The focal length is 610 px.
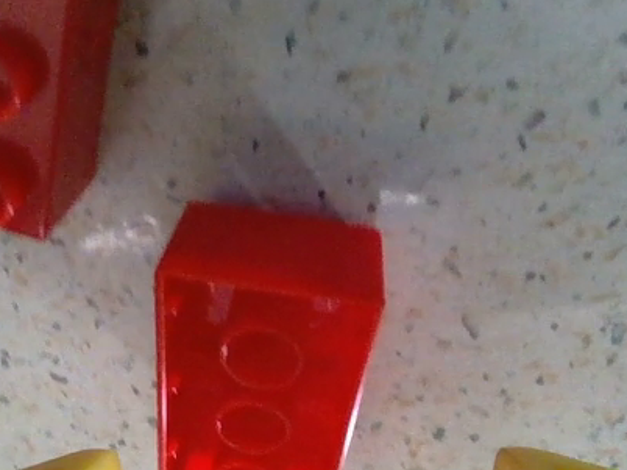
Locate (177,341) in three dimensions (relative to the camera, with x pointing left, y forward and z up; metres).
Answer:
(0.020, 0.089, -0.016)

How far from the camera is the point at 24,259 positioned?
112 mm

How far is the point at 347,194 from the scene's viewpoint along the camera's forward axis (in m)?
0.10

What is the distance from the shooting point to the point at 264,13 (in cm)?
8.6

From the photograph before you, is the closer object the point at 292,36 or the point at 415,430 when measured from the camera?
the point at 292,36

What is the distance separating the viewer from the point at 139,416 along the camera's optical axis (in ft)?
0.44

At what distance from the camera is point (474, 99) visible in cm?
9.1

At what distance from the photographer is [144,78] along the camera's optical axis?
0.303 ft

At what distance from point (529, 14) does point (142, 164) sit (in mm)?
62

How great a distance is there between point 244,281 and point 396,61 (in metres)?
0.04

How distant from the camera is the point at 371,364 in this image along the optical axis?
4.72 inches

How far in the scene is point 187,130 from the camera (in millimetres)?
96

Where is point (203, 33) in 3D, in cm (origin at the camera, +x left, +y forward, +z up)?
(1.6, 8.8, 2.9)

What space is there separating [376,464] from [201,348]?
0.216ft

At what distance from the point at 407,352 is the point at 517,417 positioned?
29mm

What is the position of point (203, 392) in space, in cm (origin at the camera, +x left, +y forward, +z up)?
(1.7, 9.5, -2.5)

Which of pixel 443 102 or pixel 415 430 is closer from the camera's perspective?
pixel 443 102

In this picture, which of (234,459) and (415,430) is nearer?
(234,459)

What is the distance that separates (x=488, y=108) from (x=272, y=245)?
0.04 meters

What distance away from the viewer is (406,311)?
112 mm

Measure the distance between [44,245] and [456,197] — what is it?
0.07m
